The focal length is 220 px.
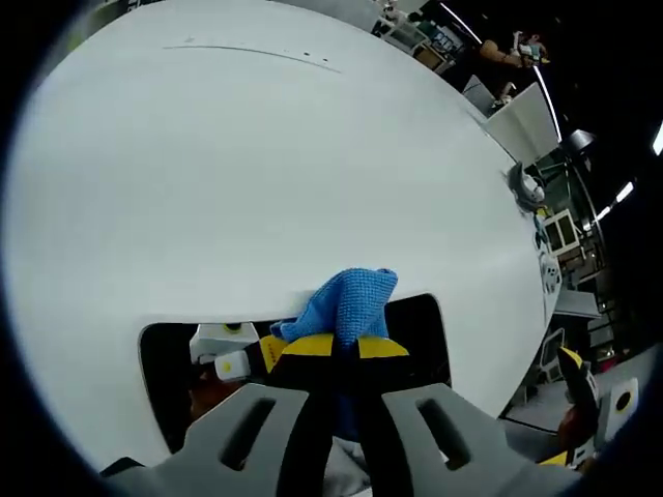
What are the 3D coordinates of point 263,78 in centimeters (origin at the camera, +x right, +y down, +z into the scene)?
(-9.3, -20.6, 19.7)

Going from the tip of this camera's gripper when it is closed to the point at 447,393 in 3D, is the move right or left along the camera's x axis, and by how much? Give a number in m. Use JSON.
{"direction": "right", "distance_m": 0.038}

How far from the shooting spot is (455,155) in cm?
36.1

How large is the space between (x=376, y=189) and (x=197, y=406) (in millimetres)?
224

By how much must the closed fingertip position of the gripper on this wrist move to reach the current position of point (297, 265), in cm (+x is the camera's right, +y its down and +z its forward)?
(-2.5, -3.8, 1.9)

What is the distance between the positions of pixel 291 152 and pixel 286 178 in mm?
30

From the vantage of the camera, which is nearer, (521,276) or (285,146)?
(285,146)

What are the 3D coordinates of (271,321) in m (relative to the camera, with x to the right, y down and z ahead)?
(-0.040, 0.044, 0.120)

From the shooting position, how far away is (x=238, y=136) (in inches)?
6.10

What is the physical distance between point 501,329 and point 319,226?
1.011 ft

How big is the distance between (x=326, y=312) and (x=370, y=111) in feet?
0.902

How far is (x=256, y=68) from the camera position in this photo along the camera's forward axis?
199mm

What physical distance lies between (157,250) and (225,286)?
51 mm

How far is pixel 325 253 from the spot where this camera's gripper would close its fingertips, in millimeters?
57

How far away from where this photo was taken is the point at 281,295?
131 mm

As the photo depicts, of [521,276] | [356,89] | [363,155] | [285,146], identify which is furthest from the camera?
[521,276]

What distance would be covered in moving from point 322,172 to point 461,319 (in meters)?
0.207

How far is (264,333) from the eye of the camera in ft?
0.375

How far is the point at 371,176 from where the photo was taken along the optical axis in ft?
0.687

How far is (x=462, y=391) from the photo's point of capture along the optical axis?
0.173 m

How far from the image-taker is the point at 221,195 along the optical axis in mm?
133

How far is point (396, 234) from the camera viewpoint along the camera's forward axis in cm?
19.6

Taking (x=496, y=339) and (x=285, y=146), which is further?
(x=496, y=339)

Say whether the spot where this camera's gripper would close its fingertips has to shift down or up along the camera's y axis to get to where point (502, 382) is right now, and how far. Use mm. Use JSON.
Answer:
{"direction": "down", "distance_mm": 158}

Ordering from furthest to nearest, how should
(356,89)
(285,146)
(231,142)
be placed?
(356,89) > (285,146) > (231,142)

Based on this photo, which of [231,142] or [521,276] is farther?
[521,276]

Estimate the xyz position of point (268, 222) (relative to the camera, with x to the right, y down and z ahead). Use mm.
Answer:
(-48, -17, 144)
